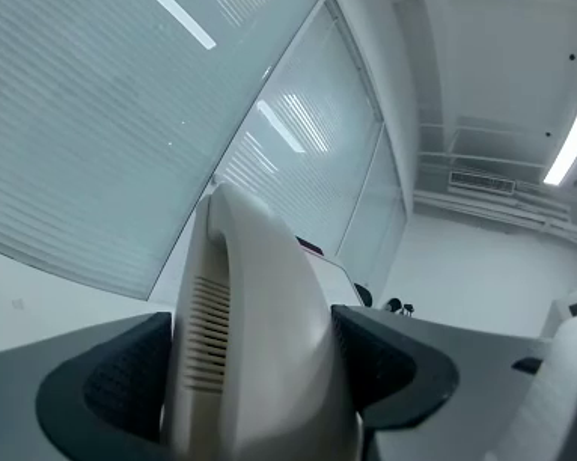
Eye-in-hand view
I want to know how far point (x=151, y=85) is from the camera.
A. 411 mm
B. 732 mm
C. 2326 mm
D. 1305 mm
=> A.
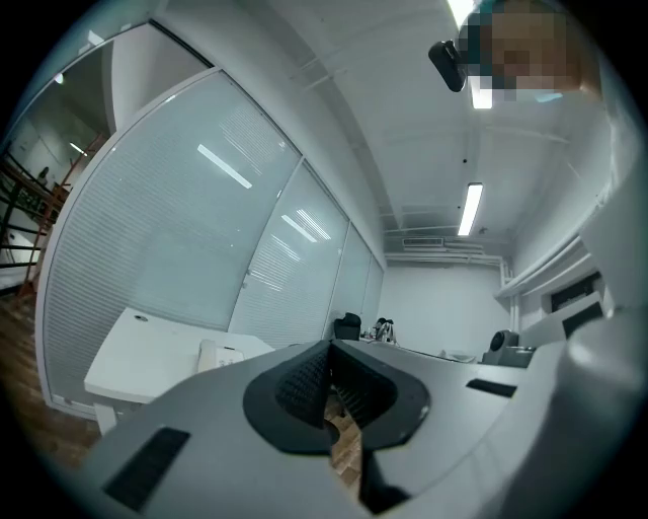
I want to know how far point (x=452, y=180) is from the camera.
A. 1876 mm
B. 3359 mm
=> A.
